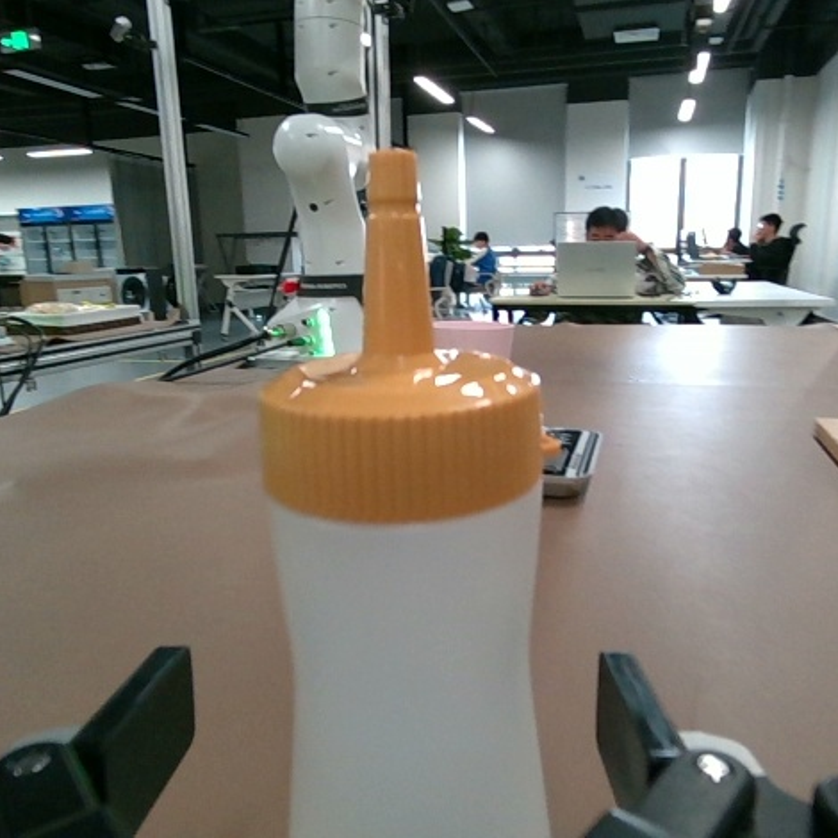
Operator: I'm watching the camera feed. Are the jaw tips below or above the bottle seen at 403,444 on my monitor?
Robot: below
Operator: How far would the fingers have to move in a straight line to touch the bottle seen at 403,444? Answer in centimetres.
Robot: 7.3
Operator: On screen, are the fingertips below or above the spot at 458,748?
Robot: above
